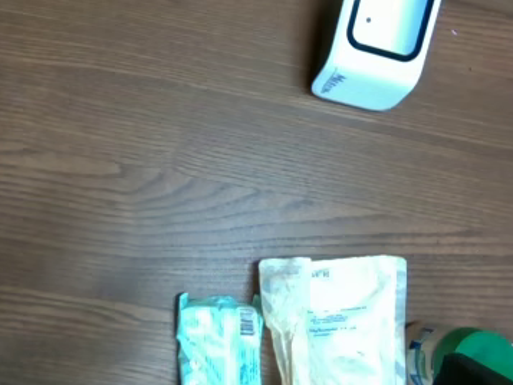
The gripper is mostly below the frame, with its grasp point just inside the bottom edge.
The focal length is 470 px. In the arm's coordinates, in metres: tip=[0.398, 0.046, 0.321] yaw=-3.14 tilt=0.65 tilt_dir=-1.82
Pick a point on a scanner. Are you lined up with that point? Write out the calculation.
Scanner: pixel (380, 26)
Where the gripper would land if lowered straight down: (138, 306)
Offset right in the image: about 0.200 m
Offset up in the image: about 0.248 m
Image right, in the arm's axes = (cos(yaw), sin(yaw)) = (cos(-3.14), sin(-3.14)) = (-1.000, -0.002)
Image up, in the arm's axes = (-sin(yaw), cos(yaw)) = (0.002, -1.000)
Move = offset right * image right + offset up * image up = 0.200 * (-1.000, -0.002) + 0.248 * (0.002, -1.000) = (-0.200, -0.248) m
New position = tip + move = (0.398, 0.046) + (-0.200, -0.248) = (0.198, -0.202) m
Length of the move = sqrt((-0.200)^2 + (-0.248)^2) = 0.319 m
Lined up (within 0.02 m)? 0.319 >= 0.02, so no
